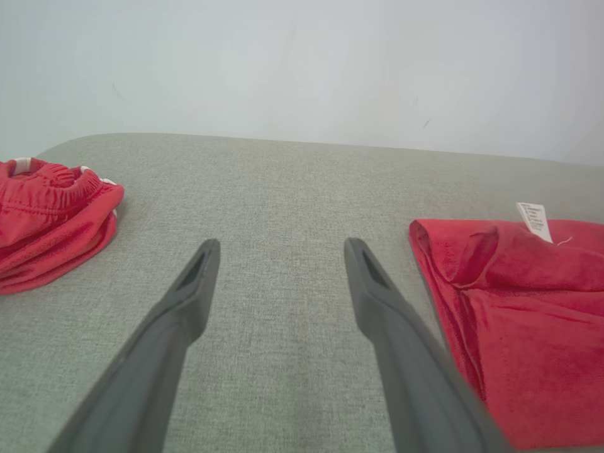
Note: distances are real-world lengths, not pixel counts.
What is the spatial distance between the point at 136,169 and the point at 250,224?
167mm

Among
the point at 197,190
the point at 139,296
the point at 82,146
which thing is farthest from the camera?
the point at 82,146

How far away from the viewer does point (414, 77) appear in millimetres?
559

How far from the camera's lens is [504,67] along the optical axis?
0.557m

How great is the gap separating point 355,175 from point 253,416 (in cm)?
26.0

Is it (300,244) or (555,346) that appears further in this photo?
(300,244)

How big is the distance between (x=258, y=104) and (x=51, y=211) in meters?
0.445

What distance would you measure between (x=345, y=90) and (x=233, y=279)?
1.549 feet

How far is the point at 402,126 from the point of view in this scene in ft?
1.982

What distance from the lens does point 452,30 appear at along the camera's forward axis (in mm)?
523

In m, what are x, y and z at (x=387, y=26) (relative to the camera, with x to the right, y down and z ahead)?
(0.139, -0.328, 0.514)

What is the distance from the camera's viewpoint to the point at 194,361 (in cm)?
16.1

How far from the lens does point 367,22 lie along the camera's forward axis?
1.672 ft

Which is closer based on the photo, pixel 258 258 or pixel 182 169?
pixel 258 258

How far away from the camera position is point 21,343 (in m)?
0.157

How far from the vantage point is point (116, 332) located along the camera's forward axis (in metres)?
0.168

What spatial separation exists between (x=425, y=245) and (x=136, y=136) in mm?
400

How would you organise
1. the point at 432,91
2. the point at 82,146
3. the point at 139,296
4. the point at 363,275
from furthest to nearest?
the point at 432,91 > the point at 82,146 > the point at 139,296 > the point at 363,275

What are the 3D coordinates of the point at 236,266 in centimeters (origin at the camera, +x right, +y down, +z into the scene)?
(-4.6, 2.9, 21.4)

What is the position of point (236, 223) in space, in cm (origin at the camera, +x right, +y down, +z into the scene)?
(-5.4, -0.3, 25.1)

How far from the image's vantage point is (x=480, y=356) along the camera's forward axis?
170 millimetres

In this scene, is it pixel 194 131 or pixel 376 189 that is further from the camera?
pixel 194 131

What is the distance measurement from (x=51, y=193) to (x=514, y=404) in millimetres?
294
